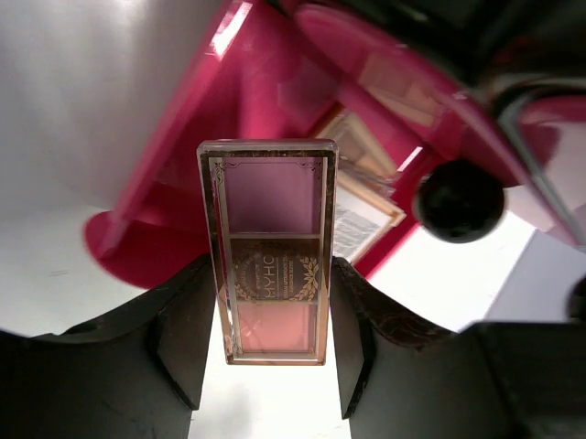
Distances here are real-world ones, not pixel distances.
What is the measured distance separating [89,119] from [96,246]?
0.165 feet

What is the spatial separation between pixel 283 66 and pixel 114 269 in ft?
0.36

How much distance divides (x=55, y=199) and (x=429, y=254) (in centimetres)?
32.2

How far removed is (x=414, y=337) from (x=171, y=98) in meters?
0.13

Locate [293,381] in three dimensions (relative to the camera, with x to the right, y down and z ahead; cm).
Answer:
(0.8, 16.5, 37.3)

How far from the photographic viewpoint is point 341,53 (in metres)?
0.09

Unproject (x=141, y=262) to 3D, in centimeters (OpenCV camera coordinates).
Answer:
(-6.1, 1.6, 15.0)

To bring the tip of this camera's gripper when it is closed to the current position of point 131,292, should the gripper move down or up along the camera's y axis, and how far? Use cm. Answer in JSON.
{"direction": "down", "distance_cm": 2.2}

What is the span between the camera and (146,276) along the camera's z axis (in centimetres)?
14.6

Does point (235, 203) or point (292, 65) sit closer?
point (235, 203)

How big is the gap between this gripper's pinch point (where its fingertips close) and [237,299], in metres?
0.02

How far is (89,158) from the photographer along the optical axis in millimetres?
149

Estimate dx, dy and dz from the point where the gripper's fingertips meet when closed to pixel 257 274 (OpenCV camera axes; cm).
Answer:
(-0.6, 0.4, -0.4)

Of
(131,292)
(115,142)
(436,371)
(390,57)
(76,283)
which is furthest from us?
(131,292)

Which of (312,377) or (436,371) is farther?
(312,377)

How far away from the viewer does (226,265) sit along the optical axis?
0.14 m

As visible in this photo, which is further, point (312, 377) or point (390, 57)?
point (312, 377)

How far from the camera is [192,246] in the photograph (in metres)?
0.18

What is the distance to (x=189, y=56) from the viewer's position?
5.73 inches

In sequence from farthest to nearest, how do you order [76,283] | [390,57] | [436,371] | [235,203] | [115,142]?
[76,283], [115,142], [235,203], [390,57], [436,371]

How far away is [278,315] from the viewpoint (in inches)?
6.11

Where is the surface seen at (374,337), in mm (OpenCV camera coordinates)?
(17, 22, 68)

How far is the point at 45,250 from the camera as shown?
0.533 ft

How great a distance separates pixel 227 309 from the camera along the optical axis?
0.506 ft

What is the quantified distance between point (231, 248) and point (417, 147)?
0.15 metres

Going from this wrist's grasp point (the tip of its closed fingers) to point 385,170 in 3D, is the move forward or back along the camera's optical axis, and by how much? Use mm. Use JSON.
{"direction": "forward", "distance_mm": 63}

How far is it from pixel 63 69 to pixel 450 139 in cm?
13.4
